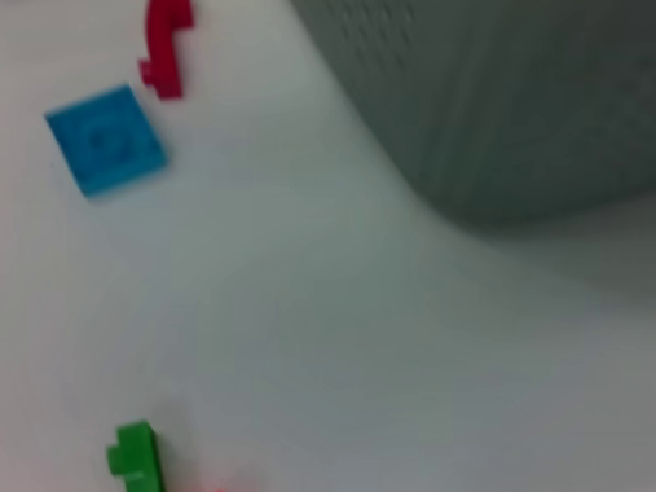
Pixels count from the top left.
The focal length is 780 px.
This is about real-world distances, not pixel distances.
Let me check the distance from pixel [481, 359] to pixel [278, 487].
7.9 cm.
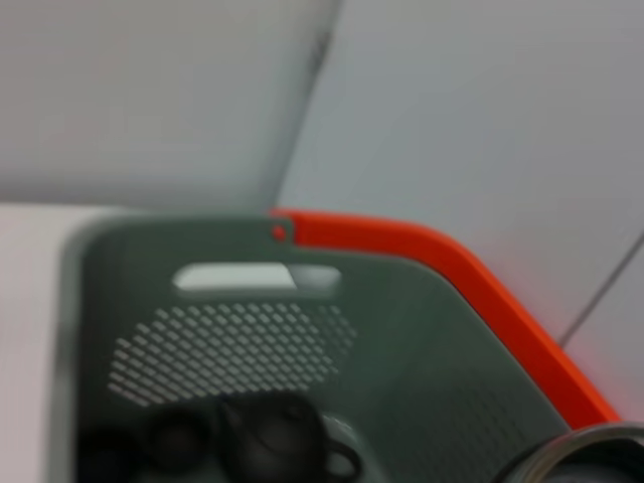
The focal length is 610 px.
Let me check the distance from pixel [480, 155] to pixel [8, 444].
37.3 cm.
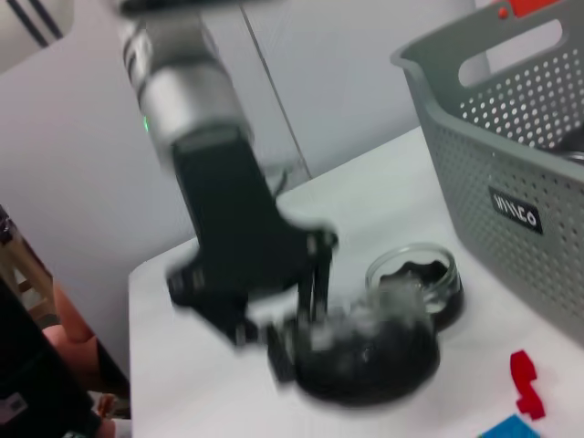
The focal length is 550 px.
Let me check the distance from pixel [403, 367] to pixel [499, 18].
35.2 cm.
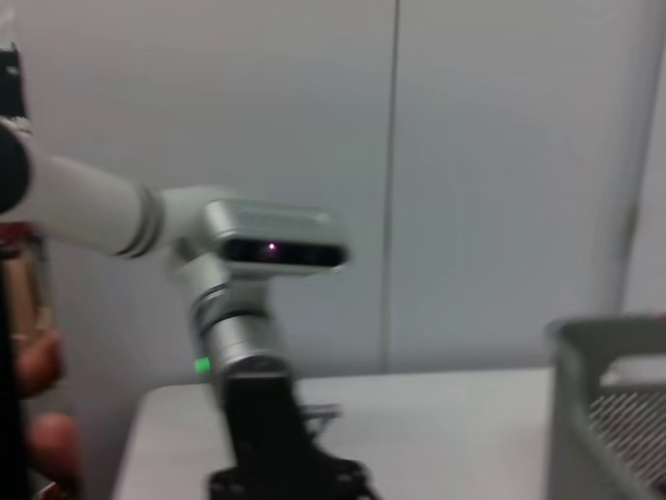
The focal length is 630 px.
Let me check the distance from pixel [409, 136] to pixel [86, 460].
56.7 cm.
